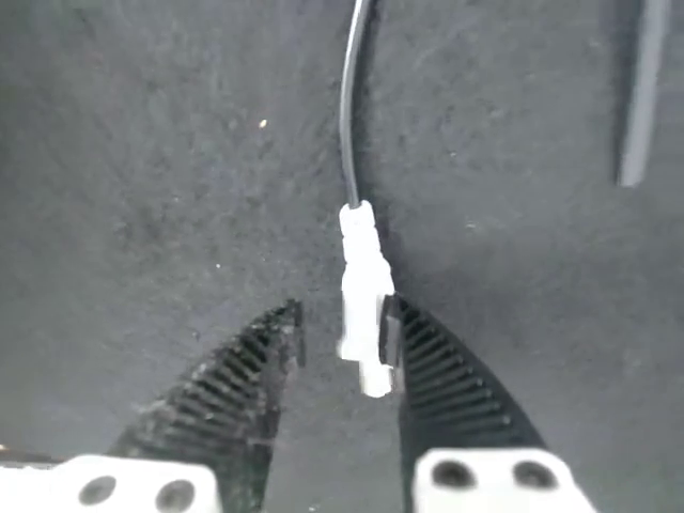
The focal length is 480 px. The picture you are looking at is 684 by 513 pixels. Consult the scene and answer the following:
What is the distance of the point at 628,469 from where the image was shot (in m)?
0.17

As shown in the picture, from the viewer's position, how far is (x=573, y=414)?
15.9 cm

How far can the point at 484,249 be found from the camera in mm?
131

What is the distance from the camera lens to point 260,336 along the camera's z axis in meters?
0.12

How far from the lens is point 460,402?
0.303ft

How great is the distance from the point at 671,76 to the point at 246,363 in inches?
4.42

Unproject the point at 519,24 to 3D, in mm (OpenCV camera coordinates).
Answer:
(39, -48, 103)

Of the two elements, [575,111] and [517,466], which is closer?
[517,466]

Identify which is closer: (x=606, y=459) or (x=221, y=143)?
(x=221, y=143)

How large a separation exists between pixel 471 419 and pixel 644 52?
8.5 centimetres

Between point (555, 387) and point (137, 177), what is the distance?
13.9 centimetres

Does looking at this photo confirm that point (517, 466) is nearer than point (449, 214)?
Yes

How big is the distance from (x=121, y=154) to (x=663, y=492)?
214 mm

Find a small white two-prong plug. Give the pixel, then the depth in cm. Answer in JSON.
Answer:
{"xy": [363, 290], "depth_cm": 12.5}

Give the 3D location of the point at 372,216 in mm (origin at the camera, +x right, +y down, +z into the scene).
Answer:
(10, -9, 126)

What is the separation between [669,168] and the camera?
0.12 meters

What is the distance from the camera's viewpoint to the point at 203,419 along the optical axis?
0.298 feet

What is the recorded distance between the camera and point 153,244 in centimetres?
13.8
